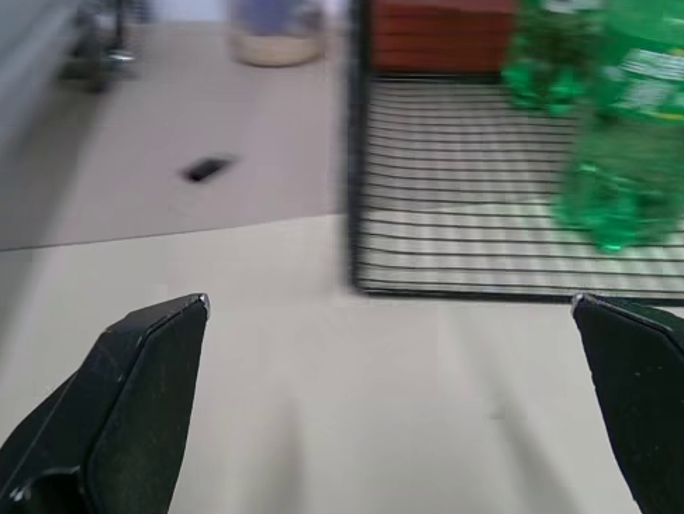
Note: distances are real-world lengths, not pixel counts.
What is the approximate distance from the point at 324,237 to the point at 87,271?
11.7cm

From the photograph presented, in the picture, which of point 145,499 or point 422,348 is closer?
point 145,499

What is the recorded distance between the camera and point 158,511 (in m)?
0.076

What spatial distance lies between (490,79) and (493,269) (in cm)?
22.2

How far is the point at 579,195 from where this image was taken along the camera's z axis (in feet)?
0.854

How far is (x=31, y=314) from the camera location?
0.249 meters

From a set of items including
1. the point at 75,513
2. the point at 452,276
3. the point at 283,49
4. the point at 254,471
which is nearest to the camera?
the point at 75,513

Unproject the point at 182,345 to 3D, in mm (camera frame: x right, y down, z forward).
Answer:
(-26, 14, 89)

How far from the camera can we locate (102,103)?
0.428m

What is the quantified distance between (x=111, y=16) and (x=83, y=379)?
45.5 centimetres

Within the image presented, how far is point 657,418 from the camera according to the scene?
0.252 feet

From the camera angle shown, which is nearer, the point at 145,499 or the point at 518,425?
the point at 145,499

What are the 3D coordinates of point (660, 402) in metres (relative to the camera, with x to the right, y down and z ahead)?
(0.045, 0.021, 0.077)

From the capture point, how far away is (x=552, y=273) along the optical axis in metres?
0.256

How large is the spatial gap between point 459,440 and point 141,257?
0.581ft

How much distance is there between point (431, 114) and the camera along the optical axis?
39.1cm

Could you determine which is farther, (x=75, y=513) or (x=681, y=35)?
(x=681, y=35)

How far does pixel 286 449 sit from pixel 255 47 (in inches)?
14.36

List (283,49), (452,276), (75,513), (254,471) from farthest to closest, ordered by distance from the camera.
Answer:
(283,49) > (452,276) > (254,471) > (75,513)

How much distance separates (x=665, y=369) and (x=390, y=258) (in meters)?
0.194

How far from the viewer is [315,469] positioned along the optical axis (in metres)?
0.182

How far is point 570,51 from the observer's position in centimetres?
35.3

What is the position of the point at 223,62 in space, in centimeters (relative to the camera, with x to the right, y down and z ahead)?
(-10.1, -16.6, 48.3)
